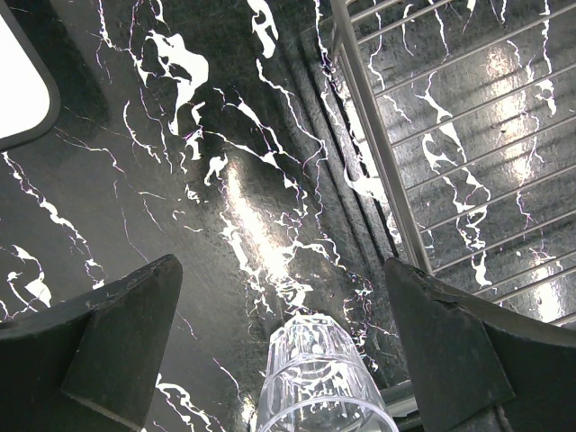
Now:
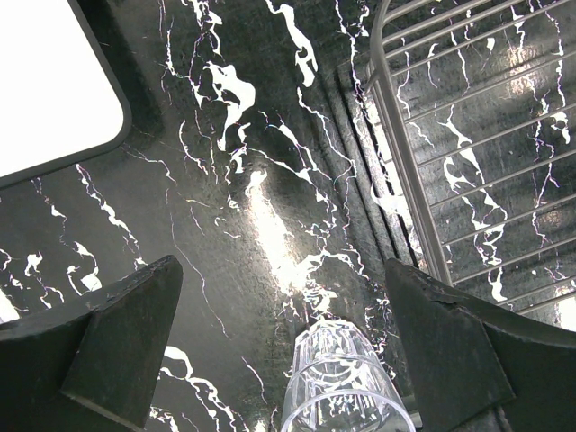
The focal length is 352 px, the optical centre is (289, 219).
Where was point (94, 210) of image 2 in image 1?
[33, 208]
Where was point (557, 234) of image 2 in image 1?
[542, 212]
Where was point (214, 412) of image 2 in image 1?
[188, 417]
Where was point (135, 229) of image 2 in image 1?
[82, 228]
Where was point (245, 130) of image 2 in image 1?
[199, 110]
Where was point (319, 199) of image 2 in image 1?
[287, 185]
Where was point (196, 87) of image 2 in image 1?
[139, 62]
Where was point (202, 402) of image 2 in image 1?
[175, 408]
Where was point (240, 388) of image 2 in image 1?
[214, 391]
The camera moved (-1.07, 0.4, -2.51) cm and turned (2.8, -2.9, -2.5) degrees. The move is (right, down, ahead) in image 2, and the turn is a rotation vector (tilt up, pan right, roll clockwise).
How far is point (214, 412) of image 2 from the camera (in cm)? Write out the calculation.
In image 1: (188, 417)
Lens distortion: small
Without the rotation = (188, 417) rotated by (-2.8, 2.9, 2.5) degrees = (195, 433)
Parallax in y = 433 - 412 = 21 px
Pixels from centre = 433 - 219 = 214 px
Depth = (focal length × move down - pixels from centre × move ahead) / parallax = (352 × 0.4 - 214 × (-2.51)) / 21 = (140.8 - (-537.14)) / 21 = 677.94 / 21 = 32.3 cm
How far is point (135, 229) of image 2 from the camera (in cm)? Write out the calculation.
In image 1: (82, 228)
Lens distortion: small
Without the rotation = (82, 228) rotated by (-2.8, 2.9, 2.5) degrees = (104, 236)
Parallax in x = 104 - 135 = -31 px
Pixels from centre = 104 - 289 = -185 px
Depth = (focal length × move right - pixels from centre × move ahead) / parallax = (352 × (-1.07) - (-185) × (-2.51)) / (-31) = (-376.64 - 464.35) / (-31) = -840.99 / (-31) = 27.1 cm
